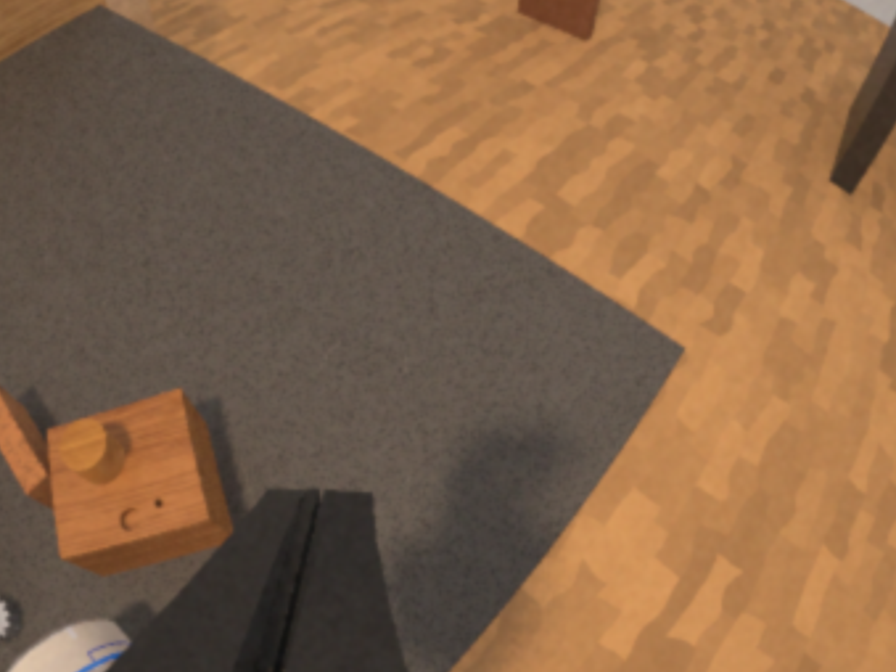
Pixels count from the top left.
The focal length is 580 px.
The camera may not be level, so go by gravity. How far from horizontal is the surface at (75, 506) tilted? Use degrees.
0

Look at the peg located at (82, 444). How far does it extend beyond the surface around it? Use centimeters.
2.5

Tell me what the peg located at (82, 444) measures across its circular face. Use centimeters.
3.1

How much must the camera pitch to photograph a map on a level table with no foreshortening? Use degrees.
32

